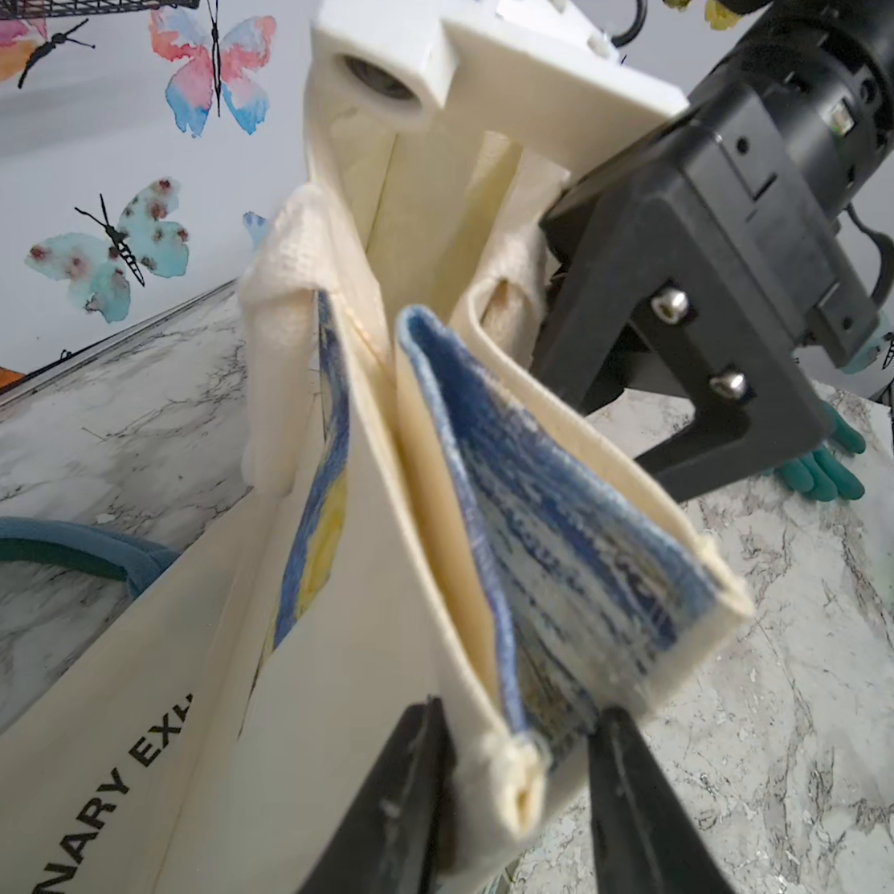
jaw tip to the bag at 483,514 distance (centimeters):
3.6
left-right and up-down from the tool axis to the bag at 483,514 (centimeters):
left by 0.5; up by 3.4
